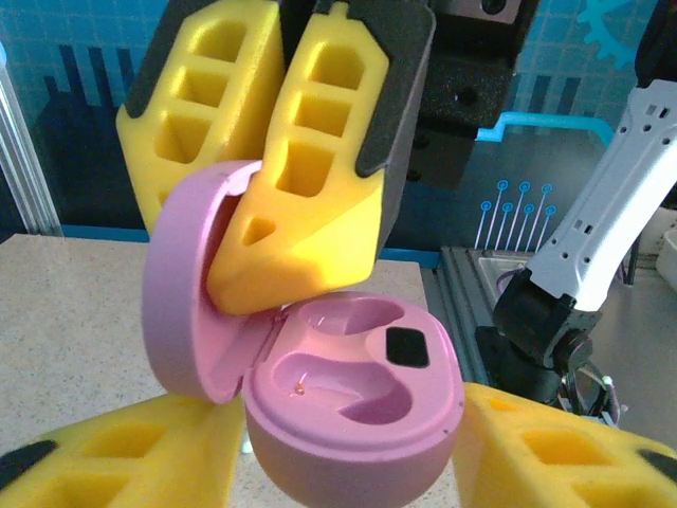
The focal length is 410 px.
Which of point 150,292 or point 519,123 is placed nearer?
point 150,292

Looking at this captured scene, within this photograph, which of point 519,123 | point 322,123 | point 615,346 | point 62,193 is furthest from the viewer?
point 62,193

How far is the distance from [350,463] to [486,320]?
55.8 cm

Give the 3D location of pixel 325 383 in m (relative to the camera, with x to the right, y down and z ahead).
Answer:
(-0.002, 0.023, 0.074)

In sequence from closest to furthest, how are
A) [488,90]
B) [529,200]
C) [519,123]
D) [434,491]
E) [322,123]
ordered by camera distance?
[322,123] → [488,90] → [434,491] → [519,123] → [529,200]

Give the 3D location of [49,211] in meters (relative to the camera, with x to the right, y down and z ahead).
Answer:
(-0.523, -0.076, 0.736)

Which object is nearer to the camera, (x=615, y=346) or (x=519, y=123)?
(x=615, y=346)

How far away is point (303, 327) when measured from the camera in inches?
3.29

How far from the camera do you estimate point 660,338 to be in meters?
0.57

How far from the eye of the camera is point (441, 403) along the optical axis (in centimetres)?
6.5

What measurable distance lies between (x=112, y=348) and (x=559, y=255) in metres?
0.51

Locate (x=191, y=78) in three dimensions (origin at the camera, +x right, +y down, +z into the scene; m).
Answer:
(-0.030, -0.036, 0.085)

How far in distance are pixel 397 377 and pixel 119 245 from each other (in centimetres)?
73.4

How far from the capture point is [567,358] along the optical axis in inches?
14.57

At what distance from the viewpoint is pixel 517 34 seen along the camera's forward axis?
104 mm

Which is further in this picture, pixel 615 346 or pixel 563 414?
pixel 615 346

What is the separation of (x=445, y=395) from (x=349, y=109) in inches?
2.12

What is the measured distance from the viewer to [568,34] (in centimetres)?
55.7

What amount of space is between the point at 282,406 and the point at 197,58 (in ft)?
0.23

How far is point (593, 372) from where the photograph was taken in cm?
48.8

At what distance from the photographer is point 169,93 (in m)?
0.08

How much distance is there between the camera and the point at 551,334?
368mm

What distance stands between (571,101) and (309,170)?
0.66m
